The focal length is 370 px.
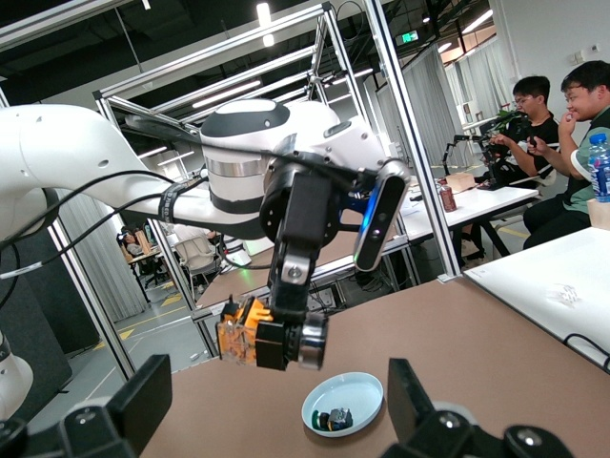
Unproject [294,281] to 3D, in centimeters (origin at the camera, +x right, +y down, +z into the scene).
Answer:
(-1.2, 5.0, 36.1)

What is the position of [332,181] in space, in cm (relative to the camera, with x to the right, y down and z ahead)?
(2.4, -4.8, 36.7)

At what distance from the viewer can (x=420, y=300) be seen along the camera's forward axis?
117.3 cm

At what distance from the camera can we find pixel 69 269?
46.39 inches

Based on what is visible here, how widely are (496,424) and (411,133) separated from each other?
2.709ft

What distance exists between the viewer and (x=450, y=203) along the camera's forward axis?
6.999ft

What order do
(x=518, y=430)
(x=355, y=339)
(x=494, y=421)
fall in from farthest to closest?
1. (x=355, y=339)
2. (x=494, y=421)
3. (x=518, y=430)

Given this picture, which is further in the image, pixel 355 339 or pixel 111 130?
pixel 355 339

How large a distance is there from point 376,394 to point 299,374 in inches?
10.72

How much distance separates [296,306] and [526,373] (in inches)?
23.54

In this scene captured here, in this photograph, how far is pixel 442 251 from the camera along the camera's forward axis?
4.043 ft

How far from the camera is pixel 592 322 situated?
79.0cm

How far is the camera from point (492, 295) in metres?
1.048

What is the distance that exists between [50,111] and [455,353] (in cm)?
88.1

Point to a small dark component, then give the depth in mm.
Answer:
[332, 418], 745 mm

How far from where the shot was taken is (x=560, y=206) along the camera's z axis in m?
2.057

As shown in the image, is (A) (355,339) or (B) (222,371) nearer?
(A) (355,339)

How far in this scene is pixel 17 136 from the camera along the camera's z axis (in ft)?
1.354
